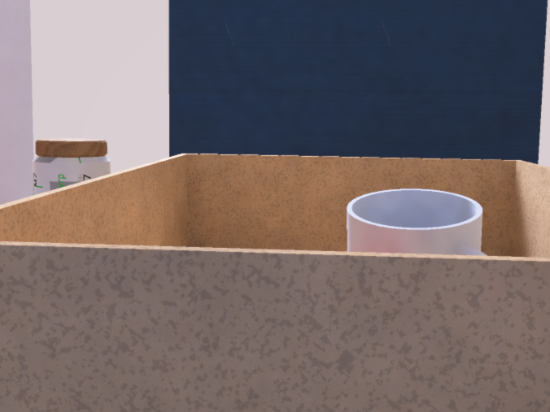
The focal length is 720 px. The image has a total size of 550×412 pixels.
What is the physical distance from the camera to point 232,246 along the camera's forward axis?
87.3 cm

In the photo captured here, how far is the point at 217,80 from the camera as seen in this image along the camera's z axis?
124.7cm

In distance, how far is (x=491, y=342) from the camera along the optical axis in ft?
0.87

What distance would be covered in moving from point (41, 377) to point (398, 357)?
137mm

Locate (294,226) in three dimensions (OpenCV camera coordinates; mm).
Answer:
(24, 24, 865)

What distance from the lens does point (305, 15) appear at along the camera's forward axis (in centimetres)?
120.5

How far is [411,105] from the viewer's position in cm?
119.2

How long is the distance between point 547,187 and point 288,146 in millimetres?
586

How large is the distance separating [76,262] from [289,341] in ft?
0.28

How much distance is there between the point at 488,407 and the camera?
267mm

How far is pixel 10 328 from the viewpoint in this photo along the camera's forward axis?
277mm

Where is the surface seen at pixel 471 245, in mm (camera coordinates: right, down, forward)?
(115, 23, 421)

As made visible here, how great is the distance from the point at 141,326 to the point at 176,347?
16 mm

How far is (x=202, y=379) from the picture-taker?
27.4 centimetres

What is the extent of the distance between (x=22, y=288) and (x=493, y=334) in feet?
0.58

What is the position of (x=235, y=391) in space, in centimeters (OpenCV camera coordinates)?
(-1.5, 7.0, 27.4)

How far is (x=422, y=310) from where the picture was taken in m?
0.27

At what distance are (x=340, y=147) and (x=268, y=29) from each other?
0.770ft
